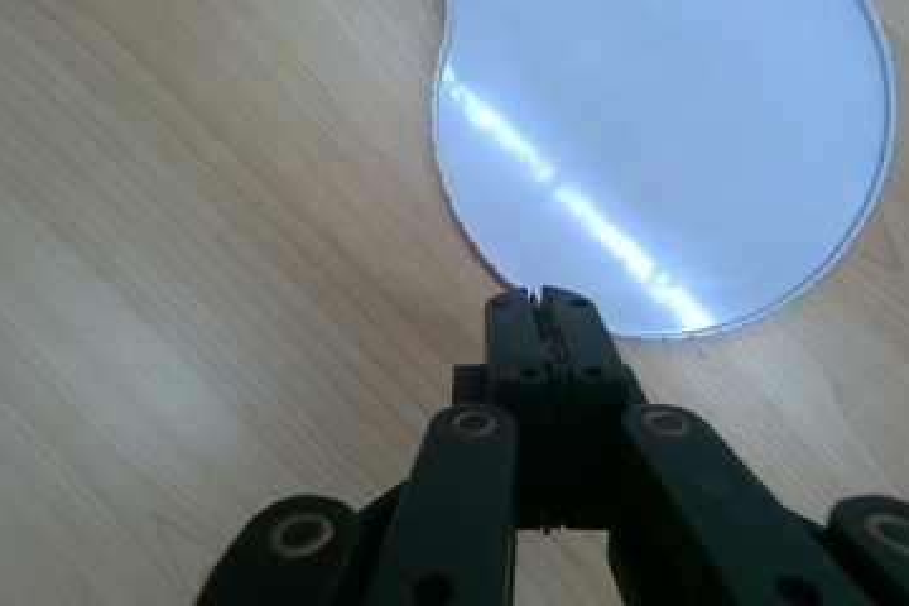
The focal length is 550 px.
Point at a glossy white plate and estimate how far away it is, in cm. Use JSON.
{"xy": [662, 132], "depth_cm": 20.4}
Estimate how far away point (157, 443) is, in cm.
22.4
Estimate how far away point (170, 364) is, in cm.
22.3
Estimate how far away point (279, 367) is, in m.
0.221
